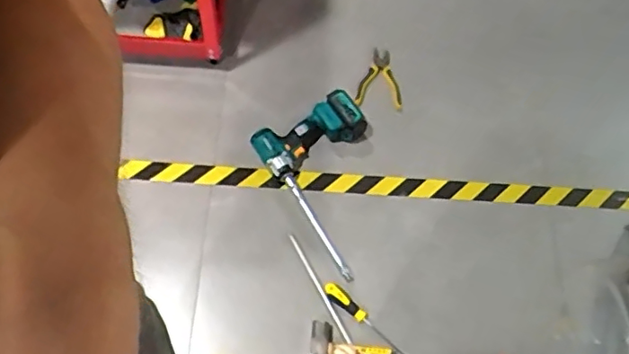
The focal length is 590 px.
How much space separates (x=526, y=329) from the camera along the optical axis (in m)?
1.204

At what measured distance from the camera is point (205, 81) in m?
1.468

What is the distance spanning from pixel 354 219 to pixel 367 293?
0.545 ft

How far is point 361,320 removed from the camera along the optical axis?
1.225 metres

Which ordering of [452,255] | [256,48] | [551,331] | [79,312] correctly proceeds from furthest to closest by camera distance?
1. [256,48]
2. [452,255]
3. [551,331]
4. [79,312]

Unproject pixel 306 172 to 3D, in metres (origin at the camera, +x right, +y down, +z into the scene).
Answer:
(-0.018, -0.009, 1.356)

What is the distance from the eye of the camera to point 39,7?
0.837 feet

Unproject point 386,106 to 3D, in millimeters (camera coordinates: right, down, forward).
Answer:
(182, -178, 1488)

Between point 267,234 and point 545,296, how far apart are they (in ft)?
1.961

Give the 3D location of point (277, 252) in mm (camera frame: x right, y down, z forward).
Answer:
(-82, 165, 1299)

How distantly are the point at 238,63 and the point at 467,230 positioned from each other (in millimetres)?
686

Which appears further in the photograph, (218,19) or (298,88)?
(298,88)

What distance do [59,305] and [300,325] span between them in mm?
1117

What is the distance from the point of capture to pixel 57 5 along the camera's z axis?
260 mm

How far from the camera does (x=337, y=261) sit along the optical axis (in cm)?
127.0

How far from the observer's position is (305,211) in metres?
1.331

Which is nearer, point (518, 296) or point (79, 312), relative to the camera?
point (79, 312)

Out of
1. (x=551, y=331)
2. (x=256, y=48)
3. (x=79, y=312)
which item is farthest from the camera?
(x=256, y=48)

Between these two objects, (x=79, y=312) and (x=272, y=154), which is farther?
(x=272, y=154)

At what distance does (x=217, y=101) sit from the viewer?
1468 millimetres

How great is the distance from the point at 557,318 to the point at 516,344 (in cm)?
9.8

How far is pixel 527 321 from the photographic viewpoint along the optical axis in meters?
1.208

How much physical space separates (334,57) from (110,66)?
1337mm
